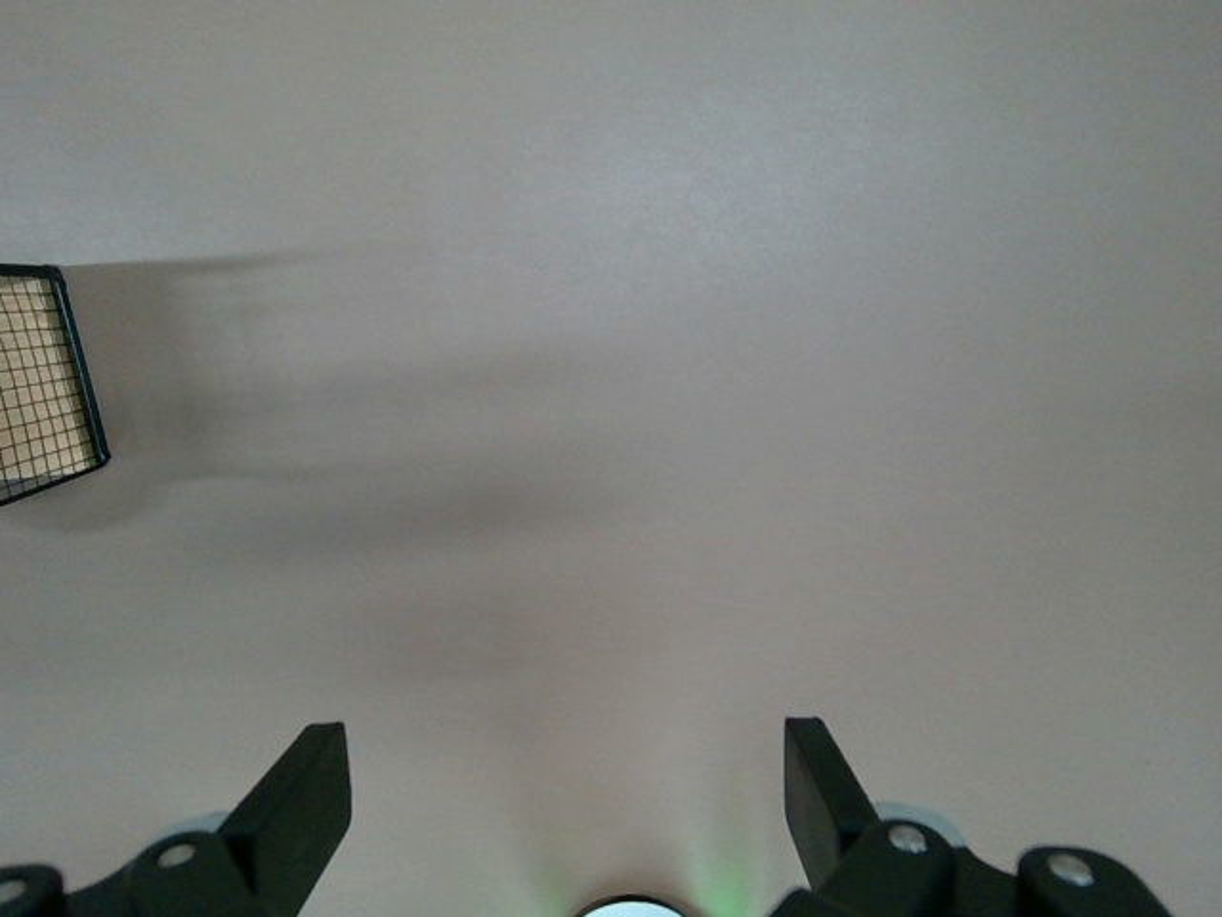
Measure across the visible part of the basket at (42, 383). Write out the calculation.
Real size ≈ 16.9 cm
Edges: (55, 268), (55, 484)
Apparent size = 484 - 268 = 216 px
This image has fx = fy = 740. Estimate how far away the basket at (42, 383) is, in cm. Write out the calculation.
Depth = focal length · real size / apparent size = 740 · 16.9 / 216 = 57.9 cm
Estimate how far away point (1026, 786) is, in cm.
69.8
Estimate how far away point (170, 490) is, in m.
0.609
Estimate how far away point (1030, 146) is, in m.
0.552
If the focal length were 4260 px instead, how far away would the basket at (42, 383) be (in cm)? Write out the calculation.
Depth = focal length · real size / apparent size = 4260 · 16.9 / 216 = 333.3 cm
